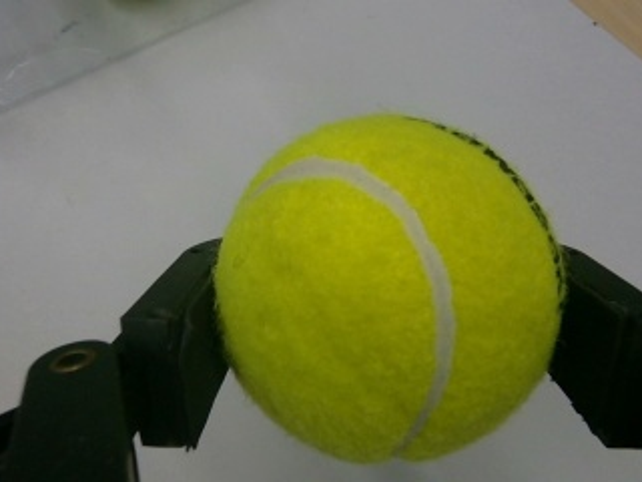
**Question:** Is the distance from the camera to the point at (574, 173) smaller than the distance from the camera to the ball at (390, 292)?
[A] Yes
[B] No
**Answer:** B

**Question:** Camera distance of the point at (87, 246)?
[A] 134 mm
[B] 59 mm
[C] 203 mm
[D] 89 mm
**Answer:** C

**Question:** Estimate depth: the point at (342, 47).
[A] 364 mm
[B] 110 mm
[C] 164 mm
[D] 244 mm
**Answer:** D

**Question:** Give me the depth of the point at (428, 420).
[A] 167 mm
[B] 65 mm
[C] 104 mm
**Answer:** B

